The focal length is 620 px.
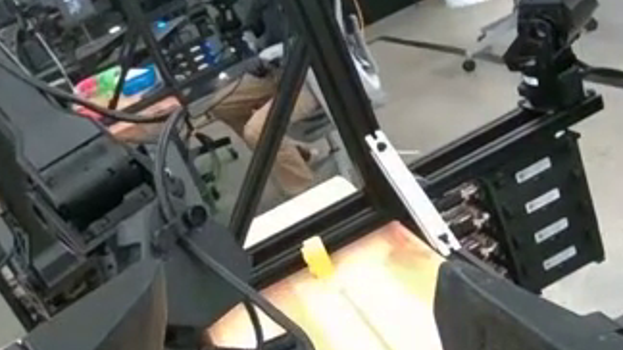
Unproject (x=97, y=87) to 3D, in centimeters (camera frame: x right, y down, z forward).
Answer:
(-82.2, -33.5, 231.8)

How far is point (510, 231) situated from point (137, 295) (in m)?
0.732

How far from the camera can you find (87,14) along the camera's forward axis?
125.62 inches

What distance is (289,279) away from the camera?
0.702m

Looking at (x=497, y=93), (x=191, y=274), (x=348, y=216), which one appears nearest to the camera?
(x=191, y=274)

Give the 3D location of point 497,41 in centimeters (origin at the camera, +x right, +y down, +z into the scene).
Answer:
(112.7, -82.2, 396.4)

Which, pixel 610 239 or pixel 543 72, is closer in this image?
pixel 543 72

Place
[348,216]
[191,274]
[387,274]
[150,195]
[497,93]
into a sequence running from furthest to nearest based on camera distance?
1. [497,93]
2. [348,216]
3. [387,274]
4. [150,195]
5. [191,274]

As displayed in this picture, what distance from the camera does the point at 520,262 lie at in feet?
2.574

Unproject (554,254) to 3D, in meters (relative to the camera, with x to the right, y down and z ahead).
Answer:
(0.296, 0.098, 0.795)

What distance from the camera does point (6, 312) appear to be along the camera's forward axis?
3040mm

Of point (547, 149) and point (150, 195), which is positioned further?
point (547, 149)

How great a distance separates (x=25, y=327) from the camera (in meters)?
2.613

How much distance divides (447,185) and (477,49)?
338.6 centimetres

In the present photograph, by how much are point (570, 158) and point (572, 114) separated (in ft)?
0.170

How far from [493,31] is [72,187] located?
13.150ft

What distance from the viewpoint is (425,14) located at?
5.146 metres

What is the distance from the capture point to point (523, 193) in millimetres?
760

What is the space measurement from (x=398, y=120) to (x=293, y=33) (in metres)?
2.865

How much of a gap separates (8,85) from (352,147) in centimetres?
37.5

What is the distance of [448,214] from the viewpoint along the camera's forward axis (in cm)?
76.7

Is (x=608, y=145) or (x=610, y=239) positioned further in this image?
(x=608, y=145)

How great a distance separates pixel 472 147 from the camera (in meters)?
0.773
